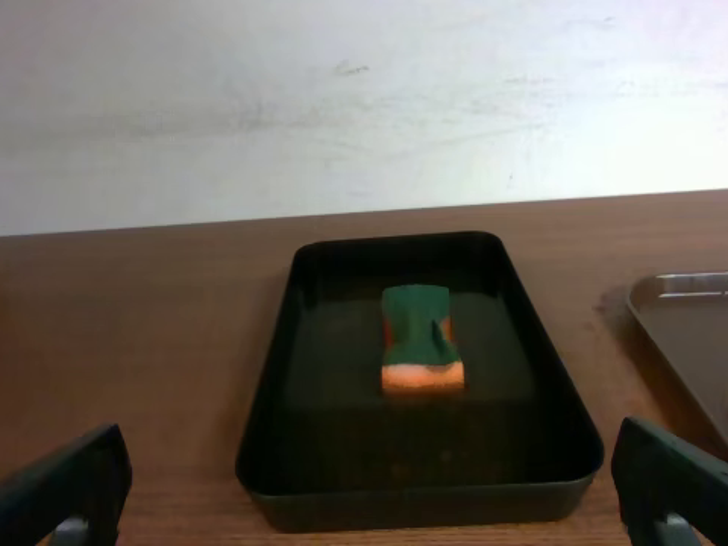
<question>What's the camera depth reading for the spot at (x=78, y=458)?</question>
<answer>8.1 centimetres</answer>
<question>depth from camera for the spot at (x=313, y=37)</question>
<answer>53.0 centimetres</answer>
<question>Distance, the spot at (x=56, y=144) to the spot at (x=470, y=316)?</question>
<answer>53.2 centimetres</answer>
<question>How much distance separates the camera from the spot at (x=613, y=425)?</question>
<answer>30.2 centimetres</answer>
